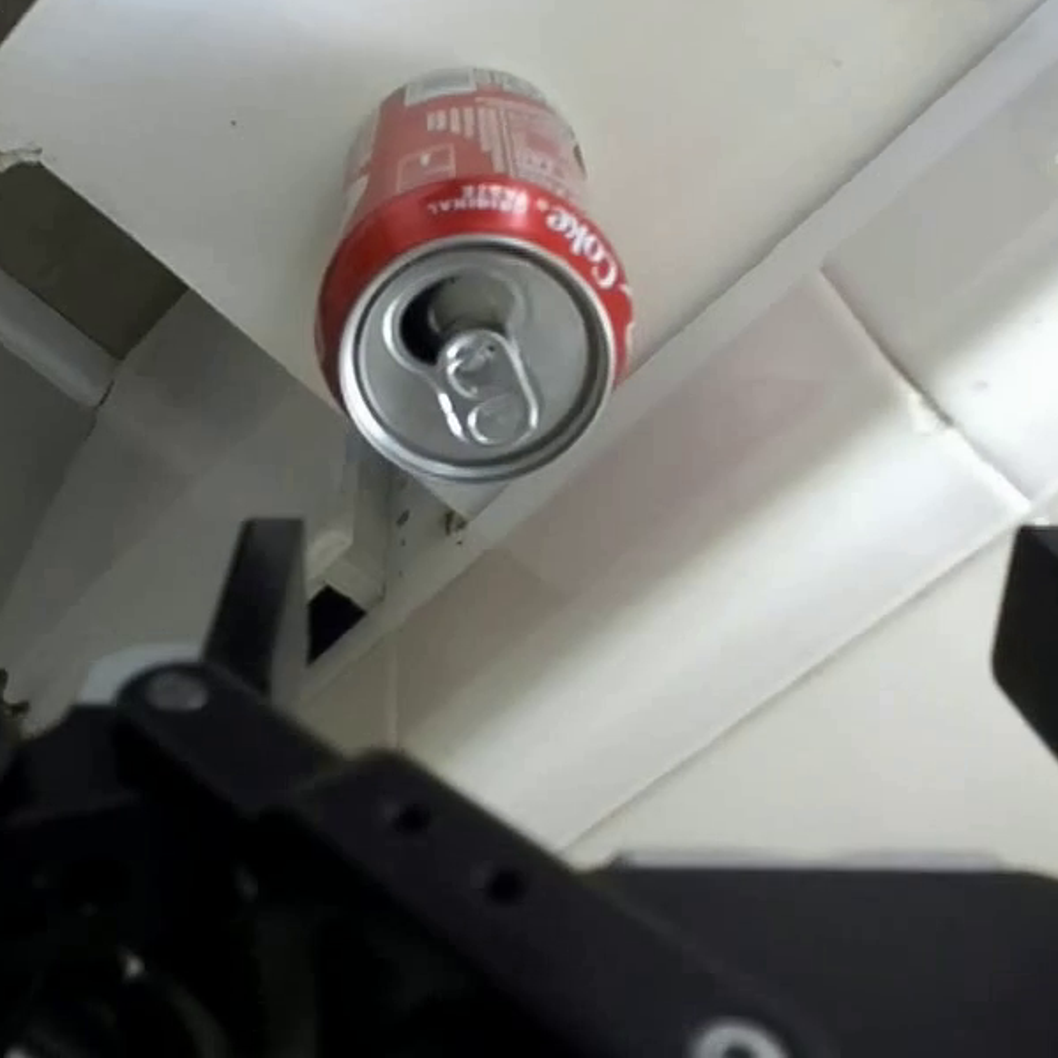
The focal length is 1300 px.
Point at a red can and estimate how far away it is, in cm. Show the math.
Location: (474, 322)
Opposite edges: (317, 331), (599, 229)
Span in pixels = sqrt((599 - 317)^2 + (331 - 229)^2) = 300 px
True span: about 6.0 cm
Depth = focal length * true span / span in pixels = 1300 * 6.0 / 300 = 26.0 cm
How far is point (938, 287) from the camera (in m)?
0.276
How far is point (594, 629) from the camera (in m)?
0.303
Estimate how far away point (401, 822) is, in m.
0.090
